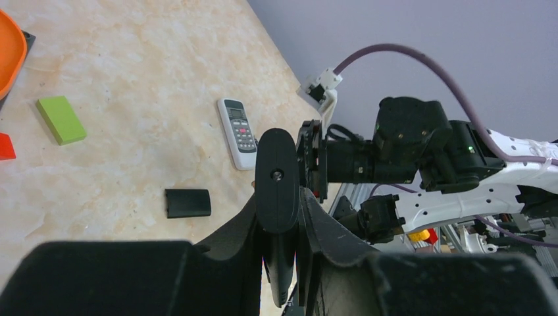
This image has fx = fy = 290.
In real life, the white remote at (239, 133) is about fourteen centimetres long.
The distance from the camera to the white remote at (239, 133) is fifty centimetres.
